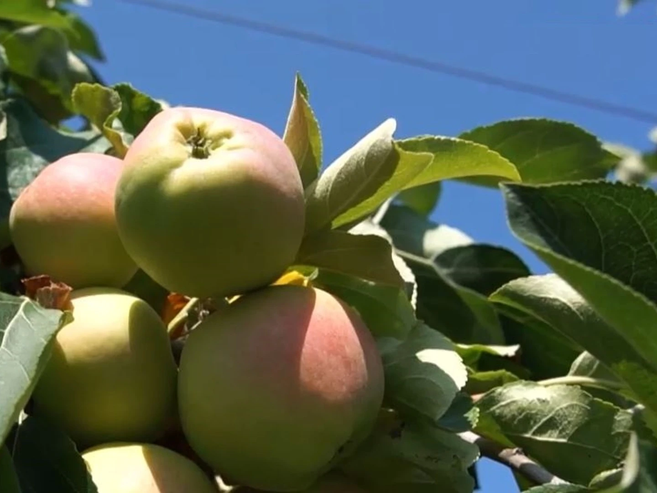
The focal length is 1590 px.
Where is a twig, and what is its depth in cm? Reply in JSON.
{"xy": [513, 459], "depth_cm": 60.1}
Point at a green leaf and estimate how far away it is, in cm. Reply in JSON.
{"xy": [20, 165], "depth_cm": 70.9}
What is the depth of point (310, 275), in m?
0.600
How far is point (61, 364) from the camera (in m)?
0.546
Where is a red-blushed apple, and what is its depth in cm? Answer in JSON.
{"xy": [279, 387], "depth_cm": 52.4}
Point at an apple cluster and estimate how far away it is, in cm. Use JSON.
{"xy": [230, 359], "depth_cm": 53.1}
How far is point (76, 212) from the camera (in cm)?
58.8
